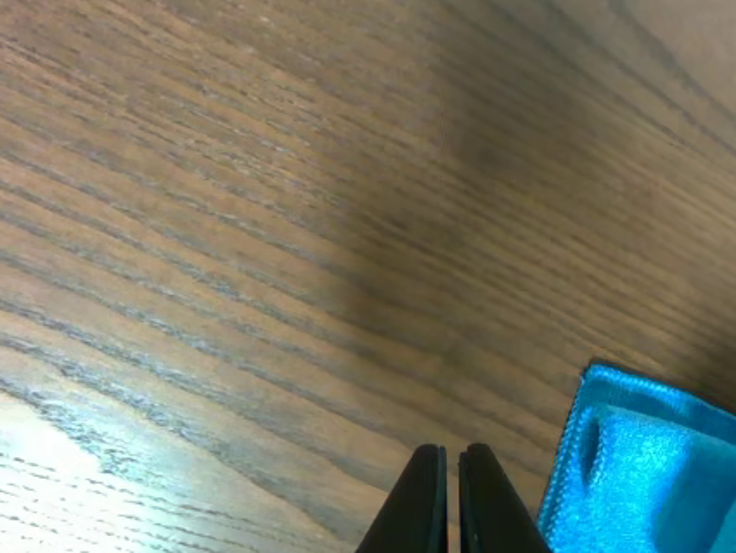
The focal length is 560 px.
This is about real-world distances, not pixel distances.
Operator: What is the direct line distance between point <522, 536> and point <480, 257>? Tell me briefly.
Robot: Looks like 15.2 centimeters.
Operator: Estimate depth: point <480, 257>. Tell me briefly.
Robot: Depth: 20.7 centimeters.
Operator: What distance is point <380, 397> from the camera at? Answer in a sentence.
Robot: It's 19.9 centimeters away.
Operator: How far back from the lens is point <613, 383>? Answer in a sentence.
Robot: It's 21.3 centimeters away.
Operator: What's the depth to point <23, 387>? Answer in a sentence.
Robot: I'd say 18.2 centimeters.
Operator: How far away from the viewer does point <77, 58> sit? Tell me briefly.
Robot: Depth: 18.9 centimeters.
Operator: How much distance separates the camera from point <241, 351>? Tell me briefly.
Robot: 19.2 centimeters or so.
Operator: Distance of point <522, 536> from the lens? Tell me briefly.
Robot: About 6.1 centimeters from the camera.
